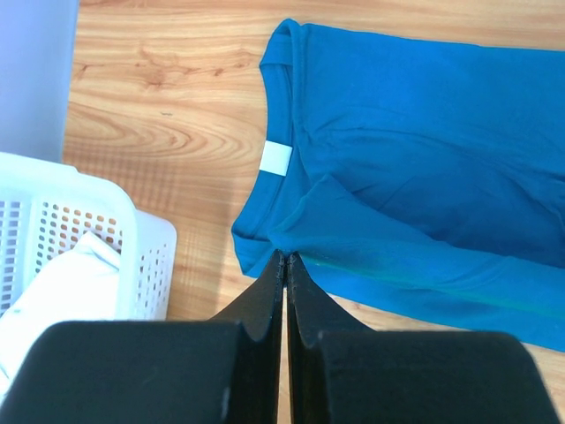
Find the real distance, not the image one, between the spot at (30, 296) and the spot at (517, 74). I need it in cm. Digits only. Answer: 49
Find the real distance, not the image one, between the spot at (15, 296) and the spot at (273, 314). I need it in cm. Digits only. Answer: 43
Find the real distance, not the image one, between the spot at (455, 175) and the spot at (304, 78). I need it in cm. Digits only. Answer: 14
What's the z-distance of the spot at (304, 78) from the camera? I need it in cm. Digits only. Answer: 28
The spot at (455, 175) and the spot at (30, 296): which is further from the camera? Answer: spot at (30, 296)
Is it more than 12 centimeters from the camera to the spot at (273, 314)? Answer: No
